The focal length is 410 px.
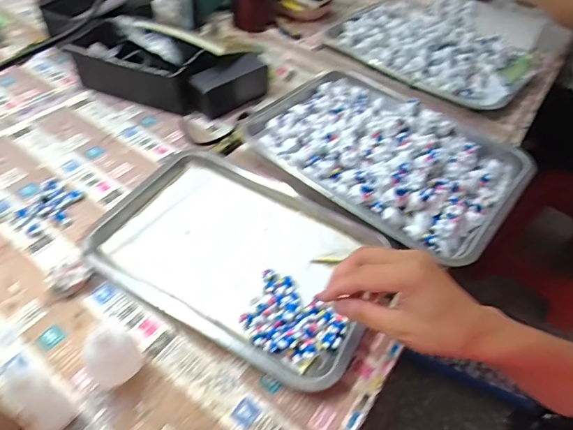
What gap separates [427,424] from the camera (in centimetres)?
102.8

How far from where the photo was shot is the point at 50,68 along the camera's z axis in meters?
0.71

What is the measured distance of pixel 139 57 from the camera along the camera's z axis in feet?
2.03

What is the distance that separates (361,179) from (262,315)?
20.5cm

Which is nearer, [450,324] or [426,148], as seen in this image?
[450,324]

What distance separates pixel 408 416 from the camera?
1.03 m

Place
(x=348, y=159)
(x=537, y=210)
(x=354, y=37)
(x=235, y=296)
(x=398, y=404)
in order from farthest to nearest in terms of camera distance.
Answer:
(x=537, y=210) → (x=398, y=404) → (x=354, y=37) → (x=348, y=159) → (x=235, y=296)

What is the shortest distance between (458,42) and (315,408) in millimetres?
649

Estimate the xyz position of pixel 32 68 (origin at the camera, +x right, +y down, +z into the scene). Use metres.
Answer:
(-0.430, -0.248, 0.699)

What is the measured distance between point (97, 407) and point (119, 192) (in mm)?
263

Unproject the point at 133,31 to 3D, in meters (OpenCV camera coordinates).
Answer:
(-0.245, -0.295, 0.662)

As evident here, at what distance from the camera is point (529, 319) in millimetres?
1235

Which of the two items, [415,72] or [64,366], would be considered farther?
[415,72]

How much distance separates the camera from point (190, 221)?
0.50 meters

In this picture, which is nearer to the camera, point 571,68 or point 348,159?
point 348,159

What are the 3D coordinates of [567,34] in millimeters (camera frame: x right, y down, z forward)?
(497, -320, 731)

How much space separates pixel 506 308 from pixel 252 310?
1.09m

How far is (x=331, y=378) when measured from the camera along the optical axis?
37.0 cm

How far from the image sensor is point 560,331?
1.24 metres

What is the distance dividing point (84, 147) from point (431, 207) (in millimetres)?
464

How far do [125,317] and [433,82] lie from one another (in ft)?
1.82

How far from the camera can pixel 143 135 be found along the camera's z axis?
597 mm

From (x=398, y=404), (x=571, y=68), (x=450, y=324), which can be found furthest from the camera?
(x=398, y=404)
